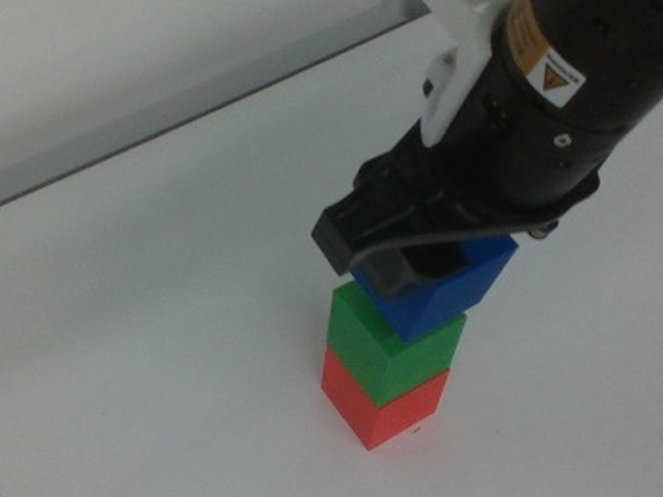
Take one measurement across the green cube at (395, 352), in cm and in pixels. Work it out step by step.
Real size ≈ 6.6 cm
Edge pixels: (328, 332), (447, 368)
Apparent size = sqrt((447 - 328)^2 + (368 - 332)^2) = 124 px
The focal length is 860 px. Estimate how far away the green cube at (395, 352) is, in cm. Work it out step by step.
Depth = focal length * real size / apparent size = 860 * 6.6 / 124 = 45.8 cm
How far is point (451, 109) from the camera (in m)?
0.31
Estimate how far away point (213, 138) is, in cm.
65.2
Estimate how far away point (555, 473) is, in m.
0.50
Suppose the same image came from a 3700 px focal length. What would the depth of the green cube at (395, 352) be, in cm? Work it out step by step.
Depth = focal length * real size / apparent size = 3700 * 6.6 / 124 = 196.9 cm
